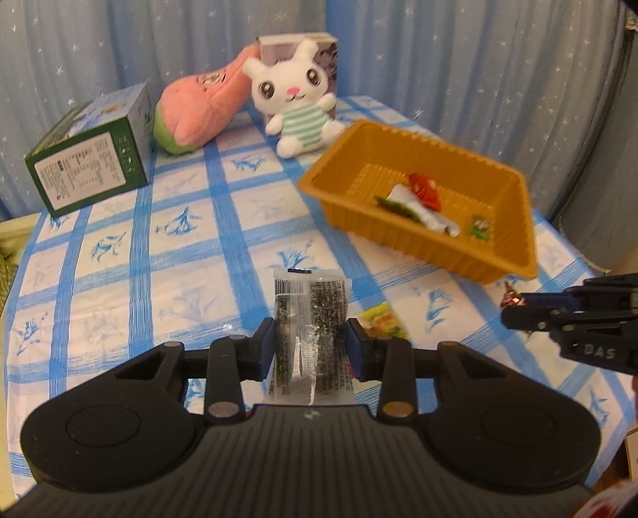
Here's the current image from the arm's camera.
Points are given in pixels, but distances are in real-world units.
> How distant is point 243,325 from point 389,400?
about 22.6 centimetres
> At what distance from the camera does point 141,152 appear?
about 39.3 centimetres
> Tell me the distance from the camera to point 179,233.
about 34.8 centimetres
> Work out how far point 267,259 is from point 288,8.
about 56.0 centimetres
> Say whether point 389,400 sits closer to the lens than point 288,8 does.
yes
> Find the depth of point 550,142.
about 83.1 centimetres
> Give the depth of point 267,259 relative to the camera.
about 32.4 centimetres
